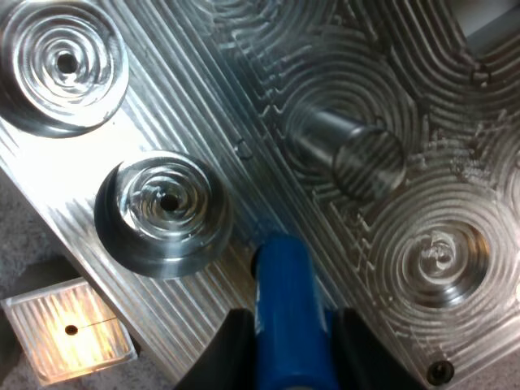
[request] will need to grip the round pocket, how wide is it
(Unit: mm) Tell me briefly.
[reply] Around 41 millimetres across.
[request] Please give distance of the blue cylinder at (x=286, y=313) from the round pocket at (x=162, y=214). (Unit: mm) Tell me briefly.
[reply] 65 millimetres or so.
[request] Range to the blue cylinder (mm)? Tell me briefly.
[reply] Estimated at 106 millimetres.
